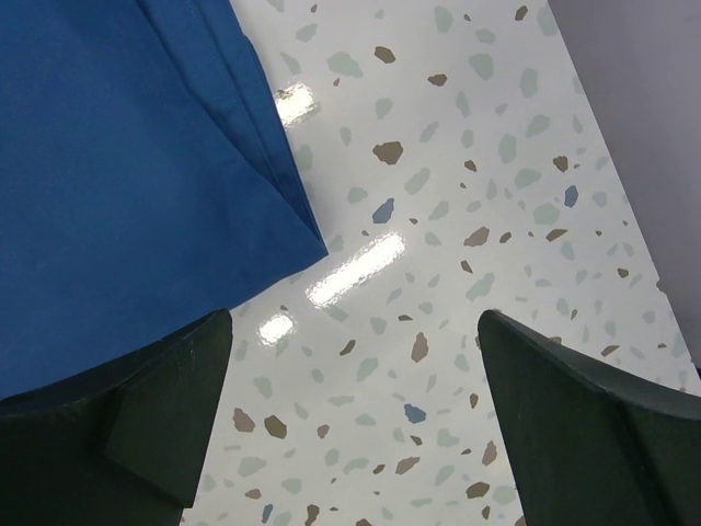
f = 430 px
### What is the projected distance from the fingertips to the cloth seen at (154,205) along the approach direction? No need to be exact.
roughly 105 millimeters

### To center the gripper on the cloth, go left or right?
left

